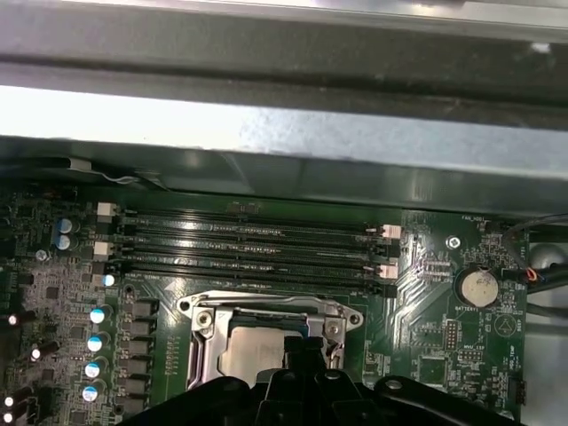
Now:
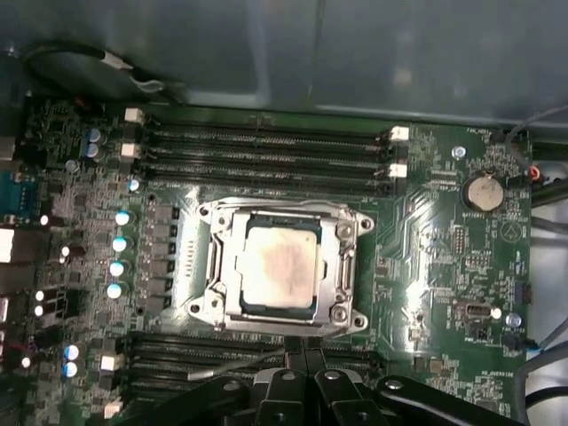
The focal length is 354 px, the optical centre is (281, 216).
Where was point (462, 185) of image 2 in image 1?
[456, 277]
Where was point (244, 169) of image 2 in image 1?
[227, 260]
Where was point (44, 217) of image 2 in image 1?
[13, 317]
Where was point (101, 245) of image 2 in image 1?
[76, 340]
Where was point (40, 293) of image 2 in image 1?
[9, 399]
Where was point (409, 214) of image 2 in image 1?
[400, 307]
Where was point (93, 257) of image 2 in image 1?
[67, 353]
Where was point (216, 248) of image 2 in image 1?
[197, 347]
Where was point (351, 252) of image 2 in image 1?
[338, 351]
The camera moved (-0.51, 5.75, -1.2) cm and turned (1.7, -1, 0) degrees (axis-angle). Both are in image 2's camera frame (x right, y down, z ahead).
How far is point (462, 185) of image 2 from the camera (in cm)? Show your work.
In image 1: (456, 277)
Lens distortion: small
With the camera's turn undone = (456, 277) rotated by (-1.7, 1, 0) degrees = (465, 288)
Parallax in y = 288 - 185 = 103 px
Pixels from centre = 288 - 216 = 72 px
Depth = (focal length * move down - pixels from centre * move ahead) / parallax = (354 * 5.75 - 72 * (-1.2)) / 103 = (2035.5 - (-86.4)) / 103 = 2121.9 / 103 = 20.6 cm
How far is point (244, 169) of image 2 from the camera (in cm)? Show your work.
In image 1: (227, 260)
Lens distortion: small
With the camera's turn undone = (227, 260) rotated by (-1.7, 1, 0) degrees = (233, 271)
Parallax in y = 271 - 169 = 102 px
Pixels from centre = 271 - 216 = 55 px
Depth = (focal length * move down - pixels from centre * move ahead) / parallax = (354 * 5.75 - 55 * (-1.2)) / 102 = (2035.5 - (-66)) / 102 = 2101.5 / 102 = 20.6 cm
